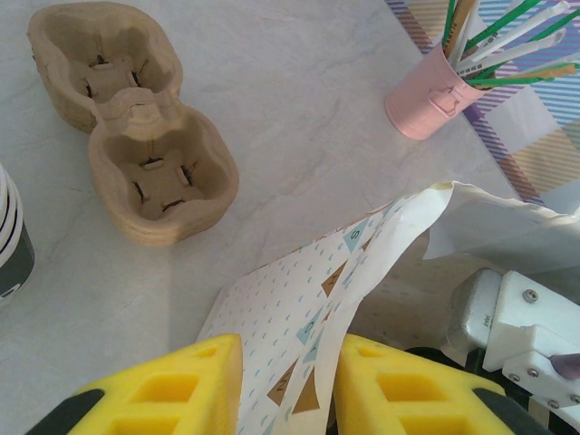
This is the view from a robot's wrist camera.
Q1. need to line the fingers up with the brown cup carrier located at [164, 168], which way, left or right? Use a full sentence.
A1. The side of the gripper that the brown cup carrier located at [164, 168] is on is the left.

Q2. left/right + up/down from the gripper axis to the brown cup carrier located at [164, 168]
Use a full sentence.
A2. The gripper should go 0.11 metres to the left and 0.03 metres down.

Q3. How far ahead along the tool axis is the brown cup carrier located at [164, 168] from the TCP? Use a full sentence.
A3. Only counting the approach direction, the brown cup carrier located at [164, 168] is forward of the fingertip plane by 0.24 metres.

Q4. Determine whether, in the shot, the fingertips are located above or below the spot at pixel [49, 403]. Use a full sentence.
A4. In the shot, the fingertips are above the spot at pixel [49, 403].

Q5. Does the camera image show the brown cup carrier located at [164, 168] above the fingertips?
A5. Yes.

